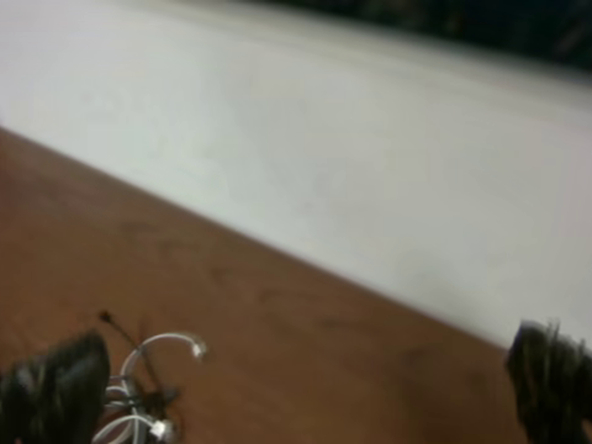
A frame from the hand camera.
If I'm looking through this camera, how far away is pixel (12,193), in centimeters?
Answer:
75.1 cm.
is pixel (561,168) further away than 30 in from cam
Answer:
No.
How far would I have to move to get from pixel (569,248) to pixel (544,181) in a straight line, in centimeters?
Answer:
9.9 cm.
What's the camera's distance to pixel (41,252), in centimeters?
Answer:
64.9 cm.
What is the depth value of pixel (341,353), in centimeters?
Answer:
54.7 cm.
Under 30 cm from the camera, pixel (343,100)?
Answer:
No.
